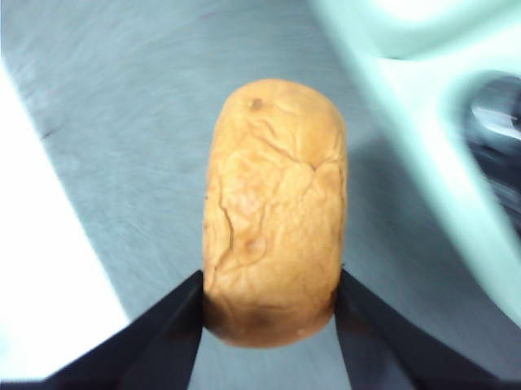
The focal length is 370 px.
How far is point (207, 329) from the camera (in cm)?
10.7
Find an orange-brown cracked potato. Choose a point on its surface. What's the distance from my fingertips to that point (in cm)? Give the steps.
Where the fingertips would meet: pixel (270, 281), depth ≈ 12.3 cm
Orange-brown cracked potato: pixel (275, 206), depth ≈ 10.1 cm
Forward = object depth − fingertip depth = 10.1 − 12.3 = -2.2 cm
Right of the fingertips ≈ 0.1 cm
Down from the fingertips ≈ -2.6 cm
Total distance = √(forward² + right² + down²) = √((-2.2)² + 0.1² + (-2.6)²) = 3.4 cm
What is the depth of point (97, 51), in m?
0.27
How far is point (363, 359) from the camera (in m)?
0.09
